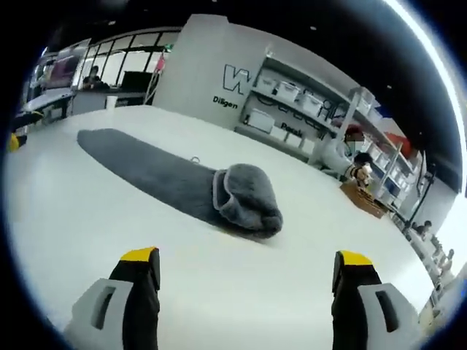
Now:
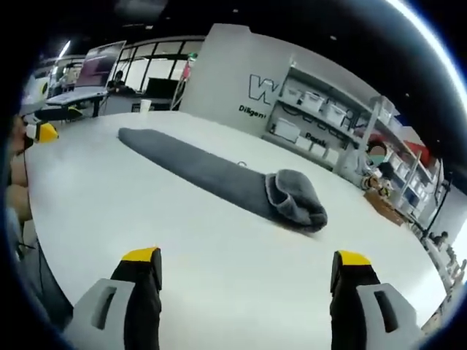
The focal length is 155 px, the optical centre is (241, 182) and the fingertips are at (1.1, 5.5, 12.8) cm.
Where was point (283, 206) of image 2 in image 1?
[224, 209]
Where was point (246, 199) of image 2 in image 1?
[188, 201]
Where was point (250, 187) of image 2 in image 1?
[196, 186]
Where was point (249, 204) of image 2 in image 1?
[190, 207]
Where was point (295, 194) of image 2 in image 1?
[244, 194]
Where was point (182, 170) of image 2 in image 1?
[127, 171]
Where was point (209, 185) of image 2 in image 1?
[150, 187]
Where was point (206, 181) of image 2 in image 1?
[148, 183]
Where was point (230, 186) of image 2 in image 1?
[173, 187]
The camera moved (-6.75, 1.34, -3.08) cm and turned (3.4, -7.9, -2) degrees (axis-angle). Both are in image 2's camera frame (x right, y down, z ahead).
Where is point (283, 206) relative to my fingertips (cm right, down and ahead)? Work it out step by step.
Match in image 1: (224, 209)
Lens distortion: small
Without the rotation = (224, 209) rotated by (-3.4, 7.9, 2) degrees = (244, 218)
Shift in x = 244 − 283 = -39 px
Pixels from centre = 244 − 241 = 3 px
Depth = (focal length × move right − pixels from centre × move ahead) ÷ shift = (155 × (-6.75) − 3 × (-3.08)) ÷ (-39) = (-1046.25 − (-9.24)) ÷ (-39) = -1037.01 ÷ (-39) = 26.6 cm
Right of the camera ≈ 7.4 cm
Down from the camera ≈ 4.3 cm
Offset = (right, down, depth) − fingertips = (7.4, 4.3, 26.6) − (1.1, 5.5, 12.8) = (6.3, -1.2, 13.8) cm
Would closing now pinch that exact spot? no
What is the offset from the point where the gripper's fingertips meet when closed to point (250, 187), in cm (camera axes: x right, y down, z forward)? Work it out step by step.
Match in image 1: (196, 186)
Lens distortion: small
Without the rotation = (196, 186) rotated by (-3.4, 7.9, 2) degrees = (218, 194)
Shift in x = 218 − 250 = -32 px
Pixels from centre = 218 − 241 = -23 px
Depth = (focal length × move right − pixels from centre × move ahead) ÷ shift = (155 × (-6.75) − (-23) × (-3.08)) ÷ (-32) = (-1046.25 − 70.84) ÷ (-32) = -1117.09 ÷ (-32) = 34.9 cm
Right of the camera = (x − centre x) × depth ÷ focal length = (250 − 241) × 34.9 ÷ 155 = 2.0 cm
Down from the camera = (y − centre y) × depth ÷ focal length = (187 − 182) × 34.9 ÷ 155 = 1.1 cm
Offset = (right, down, depth) − fingertips = (2.0, 1.1, 34.9) − (1.1, 5.5, 12.8) = (0.9, -4.4, 22.1) cm
Would closing now pinch that exact spot? no
